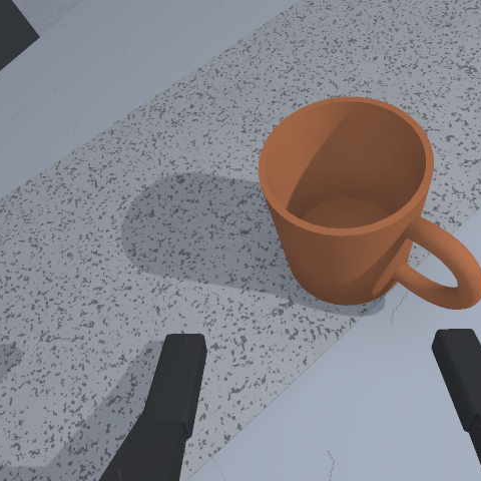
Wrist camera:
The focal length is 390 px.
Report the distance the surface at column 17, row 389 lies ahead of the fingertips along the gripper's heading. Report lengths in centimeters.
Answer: 6.3 cm in the pointing direction.
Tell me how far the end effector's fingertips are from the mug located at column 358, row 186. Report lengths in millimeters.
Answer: I estimate 139 mm.
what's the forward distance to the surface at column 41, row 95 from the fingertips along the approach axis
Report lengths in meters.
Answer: About 0.282 m.
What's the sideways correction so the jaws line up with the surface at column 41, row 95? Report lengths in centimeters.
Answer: Looks like 21.5 cm to the left.
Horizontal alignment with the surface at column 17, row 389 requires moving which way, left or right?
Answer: From what I can see, left.
